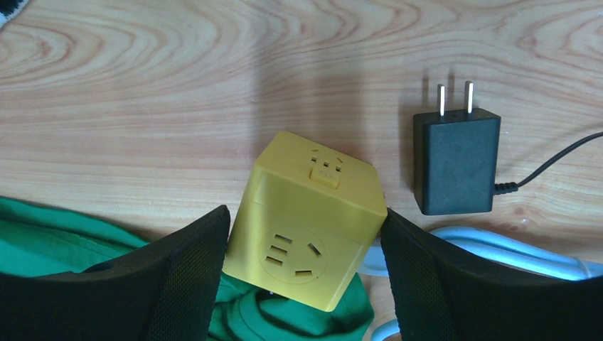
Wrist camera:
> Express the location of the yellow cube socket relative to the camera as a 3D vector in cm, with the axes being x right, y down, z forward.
0.0, 1.9, 12.4
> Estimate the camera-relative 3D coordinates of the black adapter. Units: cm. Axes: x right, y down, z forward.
7.1, -0.5, 14.5
